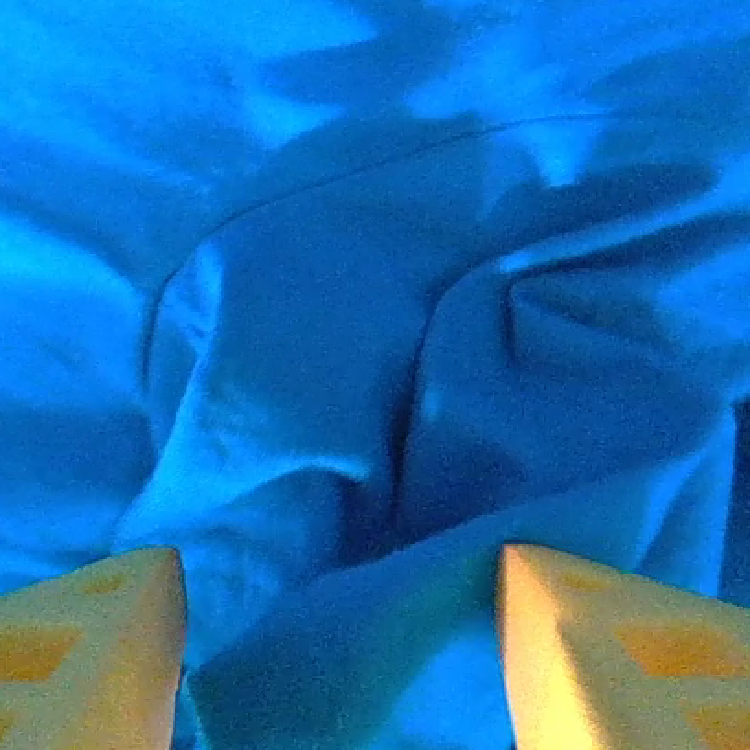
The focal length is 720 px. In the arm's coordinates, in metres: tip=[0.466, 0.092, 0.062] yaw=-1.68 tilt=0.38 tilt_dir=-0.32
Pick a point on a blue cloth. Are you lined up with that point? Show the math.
Blue cloth: pixel (333, 236)
Going straight down, the gripper lands at: (340, 583)
Error right in the image ≈ 0.002 m
Error up in the image ≈ 0.045 m
Image right, in the arm's axes = (cos(yaw), sin(yaw)) = (cos(-1.68), sin(-1.68)) = (-0.109, -0.994)
Image up, in the arm's axes = (-sin(yaw), cos(yaw)) = (0.994, -0.109)
Move = error right × image right + error up × image up = 0.002 × (-0.109, -0.994) + 0.045 × (0.994, -0.109) = (0.045, -0.007) m
New position = tip + move = (0.466, 0.092) + (0.045, -0.007) = (0.511, 0.085) m
Length of the move = √(0.045² + (-0.007)²) = 0.046 m
Lined up (within 0.02 m)? 0.046 ≥ 0.02, so no
